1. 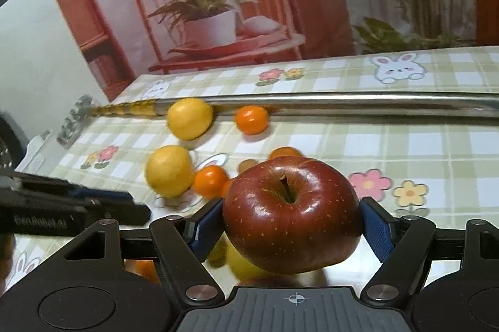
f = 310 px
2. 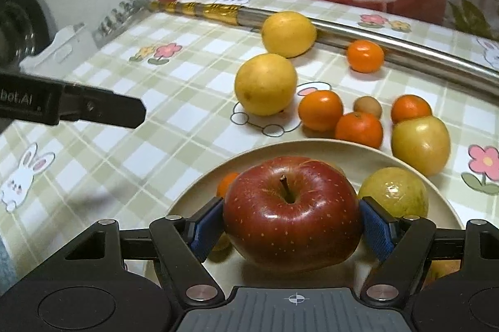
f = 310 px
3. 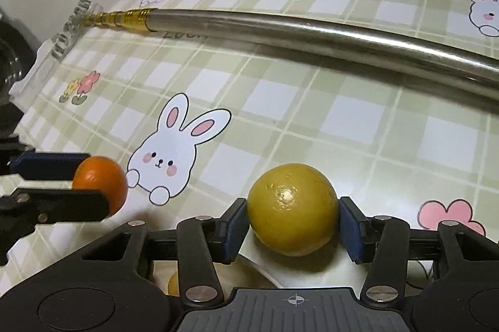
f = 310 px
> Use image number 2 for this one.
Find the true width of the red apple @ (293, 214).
0.056 m
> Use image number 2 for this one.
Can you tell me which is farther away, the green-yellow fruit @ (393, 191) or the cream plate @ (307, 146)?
The cream plate
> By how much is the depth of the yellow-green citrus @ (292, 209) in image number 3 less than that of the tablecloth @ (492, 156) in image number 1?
0.127 m
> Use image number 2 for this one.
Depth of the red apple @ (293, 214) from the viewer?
0.115 m
